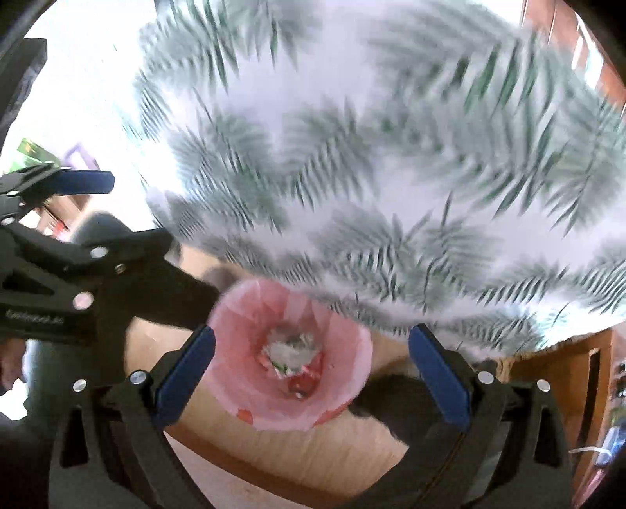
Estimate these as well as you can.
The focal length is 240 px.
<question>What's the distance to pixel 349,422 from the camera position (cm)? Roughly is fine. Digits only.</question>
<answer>58</answer>
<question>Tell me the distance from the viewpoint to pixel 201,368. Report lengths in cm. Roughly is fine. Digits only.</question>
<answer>9</answer>
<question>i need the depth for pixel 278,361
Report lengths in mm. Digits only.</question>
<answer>557</answer>
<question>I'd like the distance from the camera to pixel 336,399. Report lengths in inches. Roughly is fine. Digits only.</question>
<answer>15</answer>
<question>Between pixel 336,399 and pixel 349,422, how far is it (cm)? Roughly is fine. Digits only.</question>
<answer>32</answer>
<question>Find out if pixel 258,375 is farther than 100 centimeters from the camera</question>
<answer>No.</answer>
